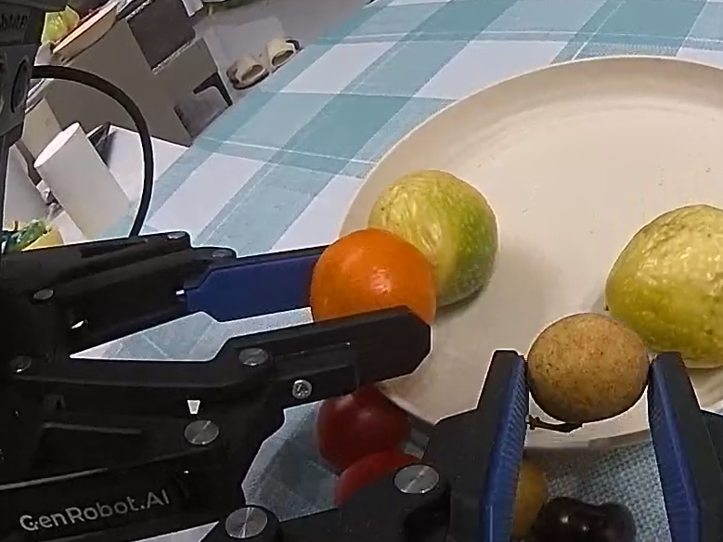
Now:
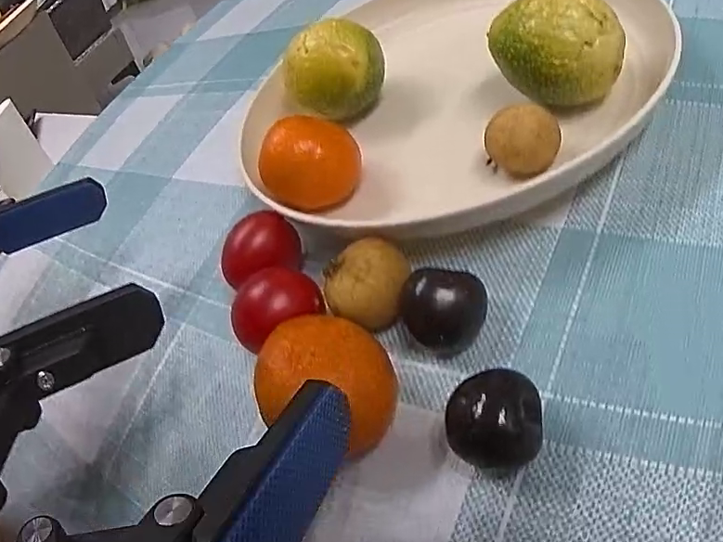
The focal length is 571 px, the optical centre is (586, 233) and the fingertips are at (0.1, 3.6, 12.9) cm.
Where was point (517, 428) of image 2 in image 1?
out of view
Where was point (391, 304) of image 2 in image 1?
[524, 527]
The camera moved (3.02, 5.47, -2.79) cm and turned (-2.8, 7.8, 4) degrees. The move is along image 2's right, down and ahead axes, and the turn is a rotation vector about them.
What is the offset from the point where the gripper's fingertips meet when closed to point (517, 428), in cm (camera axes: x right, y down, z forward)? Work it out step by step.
In image 1: out of view, so can't triangulate
Estimated depth ≈ 13.7 cm
Right of the camera ≈ -1.7 cm
Down from the camera ≈ 4.9 cm
From the fingertips = (right, down, depth) - fingertips = (-1.7, 4.9, 13.7) - (0.1, 3.6, 12.9) = (-1.8, 1.3, 0.8) cm
Between the fingers? maybe
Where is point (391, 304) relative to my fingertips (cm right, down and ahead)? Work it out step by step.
In image 1: (524, 527)
Lens distortion: too large to triangulate
Estimated depth ≈ 17.1 cm
Right of the camera ≈ -6.1 cm
Down from the camera ≈ 2.2 cm
From the fingertips = (right, down, depth) - fingertips = (-6.1, 2.2, 17.1) - (0.1, 3.6, 12.9) = (-6.2, -1.4, 4.2) cm
Between the fingers? no
